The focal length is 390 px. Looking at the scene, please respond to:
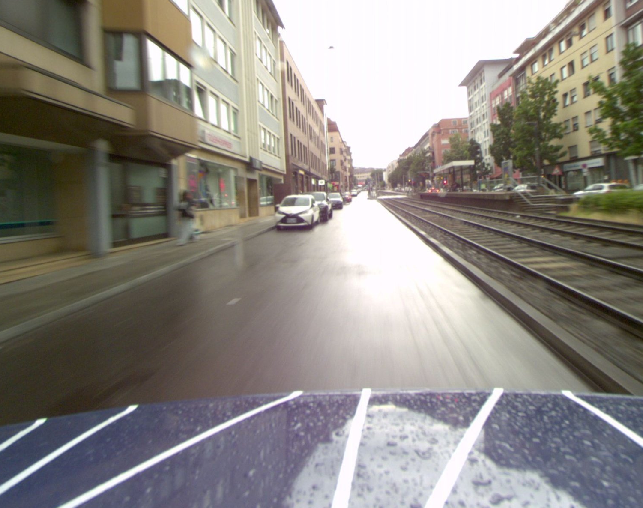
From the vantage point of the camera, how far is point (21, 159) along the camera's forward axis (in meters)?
9.06

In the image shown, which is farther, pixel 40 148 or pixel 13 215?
pixel 13 215

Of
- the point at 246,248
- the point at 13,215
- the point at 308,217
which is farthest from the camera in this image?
the point at 308,217

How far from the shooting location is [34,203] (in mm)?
10014

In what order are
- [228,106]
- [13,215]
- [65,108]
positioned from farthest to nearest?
[228,106] → [13,215] → [65,108]

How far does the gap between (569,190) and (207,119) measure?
35791 mm

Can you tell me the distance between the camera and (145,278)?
8.15 meters

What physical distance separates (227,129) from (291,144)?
15313mm

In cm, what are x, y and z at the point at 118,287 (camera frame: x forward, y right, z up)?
(751, -349, -52)

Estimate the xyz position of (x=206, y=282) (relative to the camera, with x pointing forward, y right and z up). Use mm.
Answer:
(8074, -2156, -497)

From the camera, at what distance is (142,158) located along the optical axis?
11.1 metres

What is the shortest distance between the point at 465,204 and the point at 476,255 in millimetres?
25098

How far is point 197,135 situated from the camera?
12.6 metres

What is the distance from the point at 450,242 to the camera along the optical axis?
1164 cm

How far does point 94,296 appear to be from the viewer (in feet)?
22.9

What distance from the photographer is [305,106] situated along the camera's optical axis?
1659 inches

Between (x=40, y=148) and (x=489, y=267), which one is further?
(x=40, y=148)

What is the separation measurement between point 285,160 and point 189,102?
17.9 metres

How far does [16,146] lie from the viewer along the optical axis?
830 cm

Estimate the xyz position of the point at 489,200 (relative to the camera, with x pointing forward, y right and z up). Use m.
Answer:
(25.86, 11.83, 3.70)

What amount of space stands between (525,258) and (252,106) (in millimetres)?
17627

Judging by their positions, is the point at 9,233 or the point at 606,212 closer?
the point at 9,233

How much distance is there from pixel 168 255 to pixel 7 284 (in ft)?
11.3
